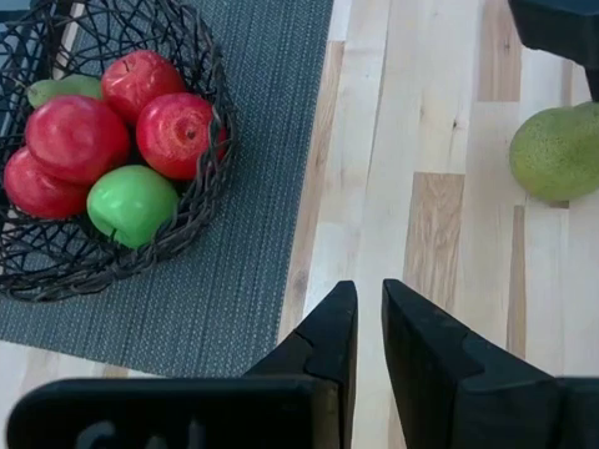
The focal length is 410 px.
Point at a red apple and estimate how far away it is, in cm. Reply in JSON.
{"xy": [141, 79], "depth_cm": 39.0}
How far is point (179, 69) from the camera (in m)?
0.443
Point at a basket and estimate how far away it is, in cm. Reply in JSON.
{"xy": [39, 260], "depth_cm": 45.5}
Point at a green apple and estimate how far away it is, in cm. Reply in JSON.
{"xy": [132, 198], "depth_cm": 36.1}
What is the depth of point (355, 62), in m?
0.428
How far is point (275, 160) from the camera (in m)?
0.425
